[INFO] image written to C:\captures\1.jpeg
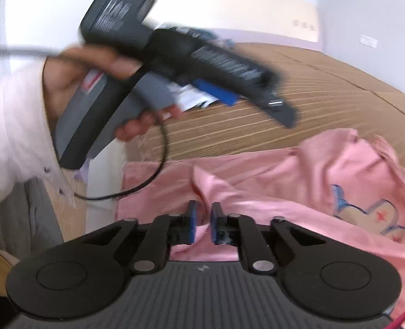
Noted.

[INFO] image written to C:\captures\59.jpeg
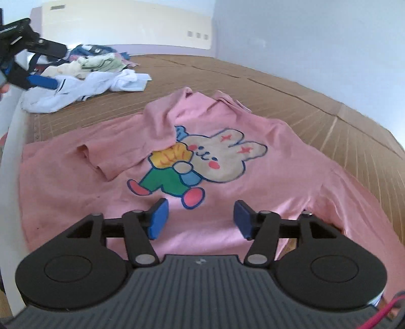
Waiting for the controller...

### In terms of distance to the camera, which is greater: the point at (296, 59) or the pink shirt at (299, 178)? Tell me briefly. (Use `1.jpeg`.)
The point at (296, 59) is deeper.

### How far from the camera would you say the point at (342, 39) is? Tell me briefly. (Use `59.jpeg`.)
About 99.0 cm.

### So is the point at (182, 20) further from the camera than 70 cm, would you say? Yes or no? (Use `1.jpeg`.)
Yes

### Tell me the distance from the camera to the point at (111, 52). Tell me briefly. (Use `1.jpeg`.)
It's 11.1 cm away.

